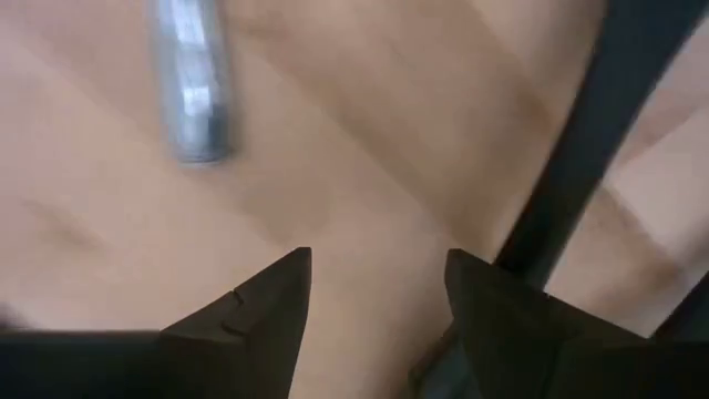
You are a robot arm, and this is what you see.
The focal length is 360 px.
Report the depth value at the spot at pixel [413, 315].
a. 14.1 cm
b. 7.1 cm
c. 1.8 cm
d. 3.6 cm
a
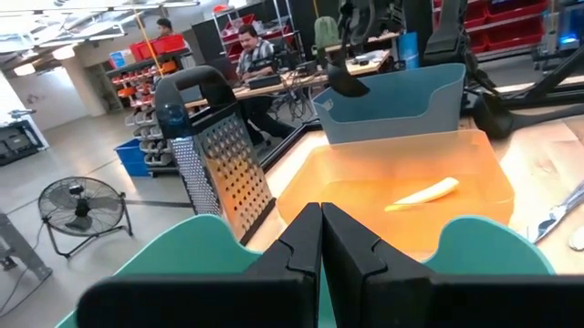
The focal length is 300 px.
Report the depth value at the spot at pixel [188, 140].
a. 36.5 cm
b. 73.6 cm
a
